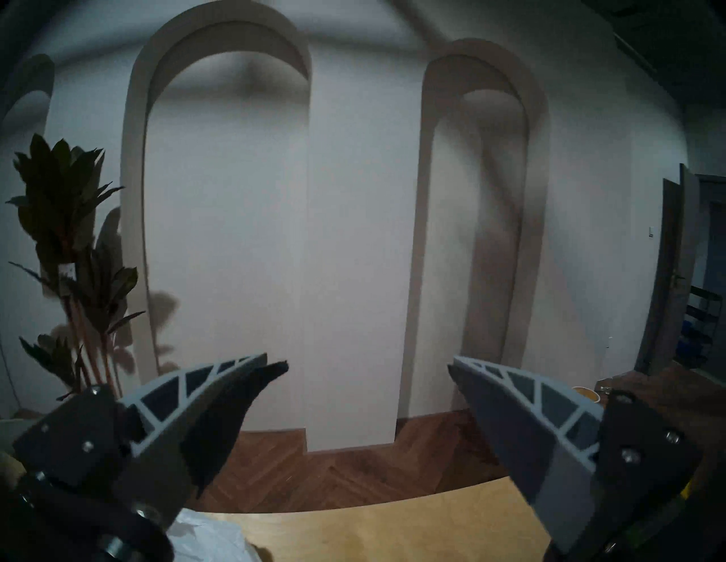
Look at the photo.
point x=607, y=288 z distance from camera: 1.67 meters
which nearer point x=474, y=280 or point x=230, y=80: point x=230, y=80
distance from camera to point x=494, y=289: 1.69 meters
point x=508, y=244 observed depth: 1.65 meters
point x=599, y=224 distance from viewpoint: 1.56 meters
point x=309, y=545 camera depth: 0.33 meters
